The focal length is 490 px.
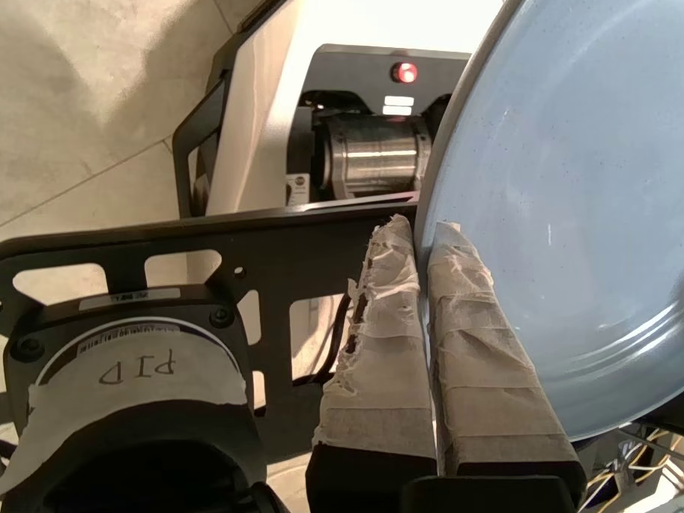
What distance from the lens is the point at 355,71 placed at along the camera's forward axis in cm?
62.2

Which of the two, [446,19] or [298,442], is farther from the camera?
[446,19]

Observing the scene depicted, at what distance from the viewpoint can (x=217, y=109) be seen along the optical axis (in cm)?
61.3

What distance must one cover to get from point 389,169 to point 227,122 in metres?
0.24

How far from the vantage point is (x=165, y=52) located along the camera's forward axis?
766 millimetres

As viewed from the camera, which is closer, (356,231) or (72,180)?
(356,231)

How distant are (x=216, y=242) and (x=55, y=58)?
67.0 cm

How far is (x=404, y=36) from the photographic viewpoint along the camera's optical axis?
2.029 feet

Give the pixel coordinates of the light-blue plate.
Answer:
[617,192]

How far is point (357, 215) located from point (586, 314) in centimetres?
11.8

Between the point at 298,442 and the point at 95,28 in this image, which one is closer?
the point at 298,442

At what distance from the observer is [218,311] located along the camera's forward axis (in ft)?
0.74

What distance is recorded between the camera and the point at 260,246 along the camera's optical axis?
23.7 centimetres

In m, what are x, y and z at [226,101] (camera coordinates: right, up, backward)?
(-0.139, 0.189, -0.607)

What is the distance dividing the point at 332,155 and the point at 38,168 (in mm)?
460

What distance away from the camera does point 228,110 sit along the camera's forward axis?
61.0 cm

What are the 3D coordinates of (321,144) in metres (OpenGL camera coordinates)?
(-0.028, 0.158, -0.697)

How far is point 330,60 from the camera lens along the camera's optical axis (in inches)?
23.81
